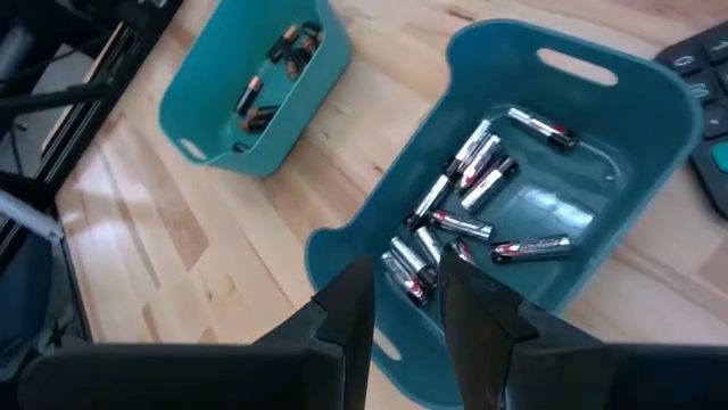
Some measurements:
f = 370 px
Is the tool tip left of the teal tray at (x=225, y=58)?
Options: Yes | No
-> No
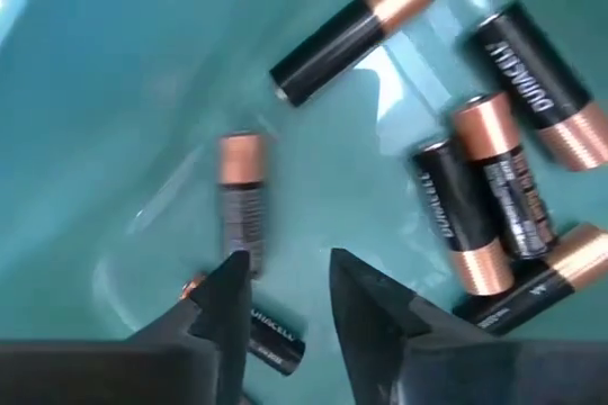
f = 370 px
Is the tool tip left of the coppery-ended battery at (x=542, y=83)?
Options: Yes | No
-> Yes
